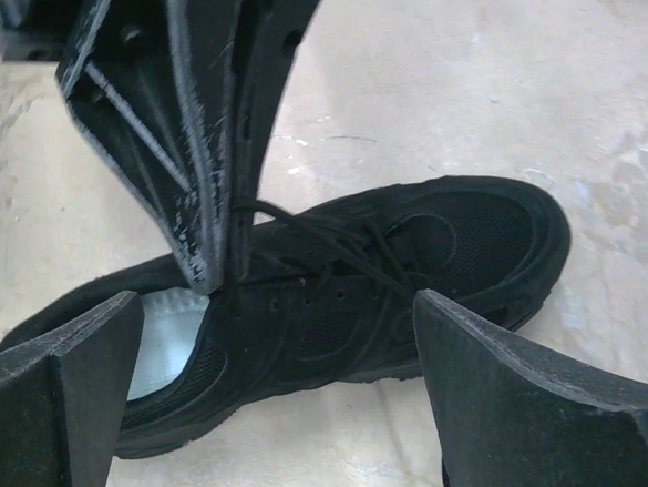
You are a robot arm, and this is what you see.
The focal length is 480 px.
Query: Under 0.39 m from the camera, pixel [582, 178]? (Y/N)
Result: Y
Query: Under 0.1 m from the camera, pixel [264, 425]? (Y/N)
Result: N
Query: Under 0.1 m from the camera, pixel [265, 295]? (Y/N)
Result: N
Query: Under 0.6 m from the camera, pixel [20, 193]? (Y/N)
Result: Y
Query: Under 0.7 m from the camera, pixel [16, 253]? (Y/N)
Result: Y
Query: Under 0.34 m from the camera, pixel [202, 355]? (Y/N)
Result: Y
